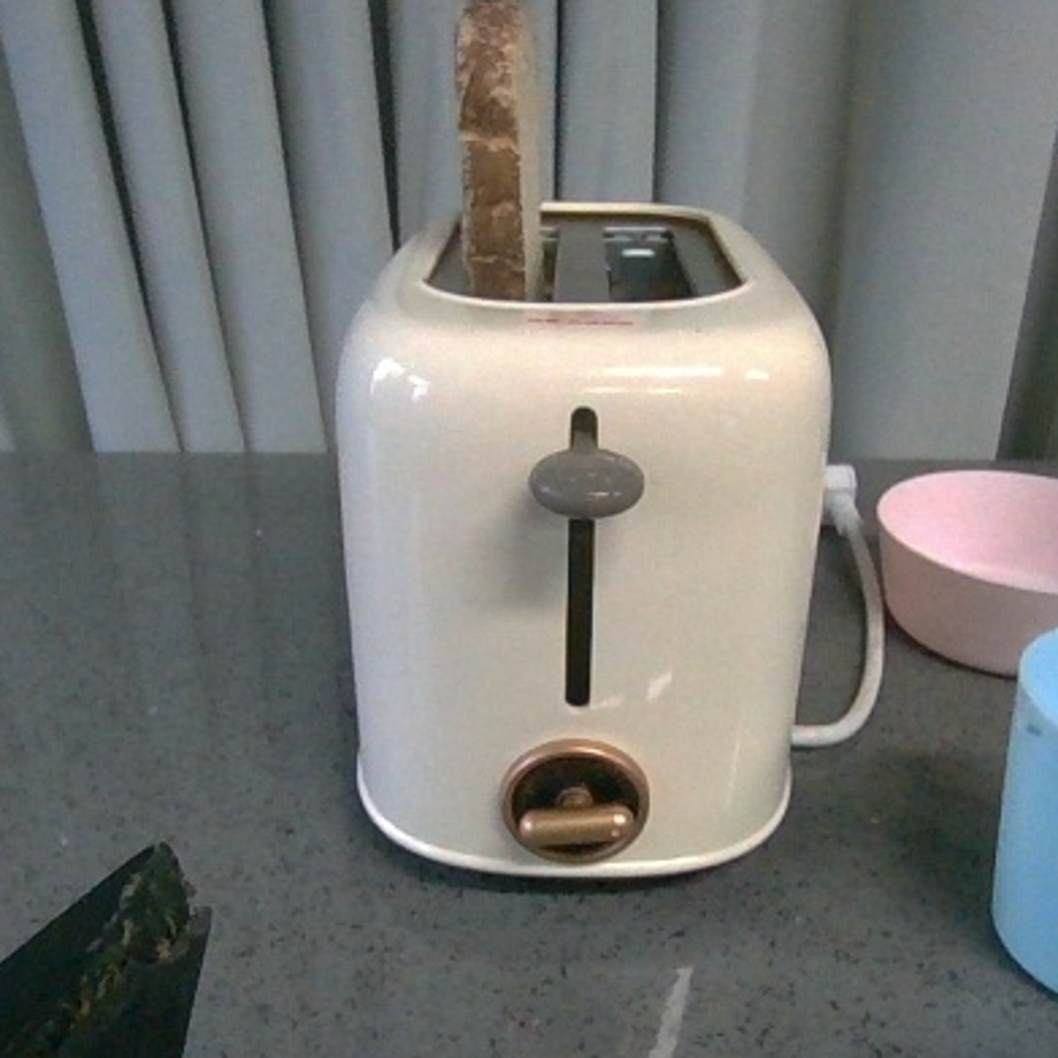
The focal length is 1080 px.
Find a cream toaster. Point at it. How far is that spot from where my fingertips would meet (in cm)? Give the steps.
Where the fingertips would meet: at (618, 860), depth ≈ 10.2 cm
Cream toaster: at (583, 469), depth ≈ 22.0 cm
Forward = object depth - fingertip depth = 22.0 - 10.2 = 11.8 cm
Right of the fingertips ≈ 0.3 cm
Down from the fingertips ≈ -5.5 cm
Straight-line distance = sqrt(forward^2 + right^2 + down^2) = sqrt(11.8^2 + 0.3^2 + (-5.5)^2) = 13.0 cm
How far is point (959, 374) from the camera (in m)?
0.593
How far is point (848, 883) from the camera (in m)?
0.313
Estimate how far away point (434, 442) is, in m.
0.239
